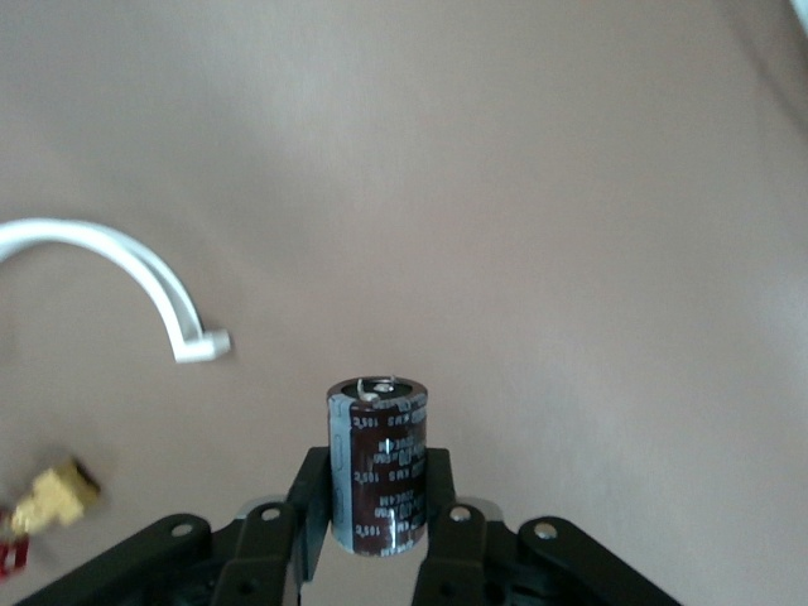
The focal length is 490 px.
**Need depth of the electrolytic capacitor from the camera. Measure in cm. Reply in plain English.**
In camera coordinates, the electrolytic capacitor has a depth of 13.6 cm.

**Before I go further, how long is the electrolytic capacitor (cm)? Reply in plain English.**
The estimated length of the electrolytic capacitor is 5.1 cm.

**Is the electrolytic capacitor more than 4 cm wide, edge to edge?**
No.

**If I'm looking through this camera, how far away is the white curved clip (cm)? Reply in plain English.**
The depth of the white curved clip is 28.7 cm.

**Between the small brass valve at pixel (53, 496) and the white curved clip at pixel (121, 250), what's the distance (cm)? Reply in plain English.**
Between the small brass valve and the white curved clip, the distance is 16.3 cm.

